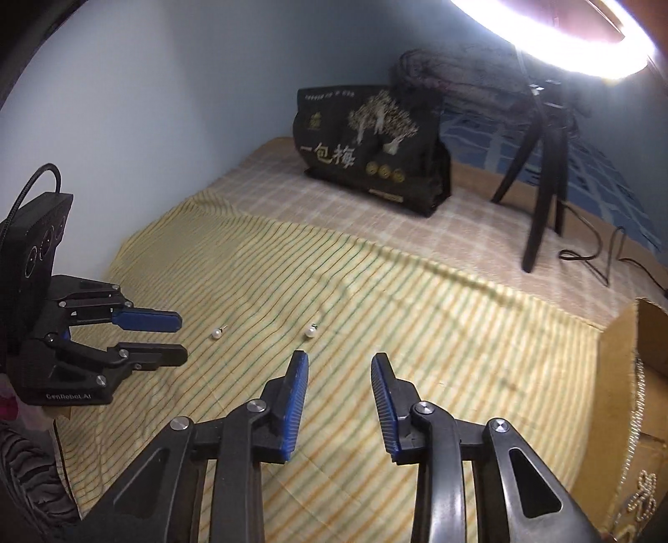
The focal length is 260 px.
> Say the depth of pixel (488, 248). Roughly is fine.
24 cm
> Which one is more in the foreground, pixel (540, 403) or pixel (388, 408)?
Pixel (388, 408)
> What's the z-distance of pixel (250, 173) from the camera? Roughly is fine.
44 cm
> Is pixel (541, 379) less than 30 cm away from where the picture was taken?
Yes
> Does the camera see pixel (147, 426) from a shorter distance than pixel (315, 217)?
Yes
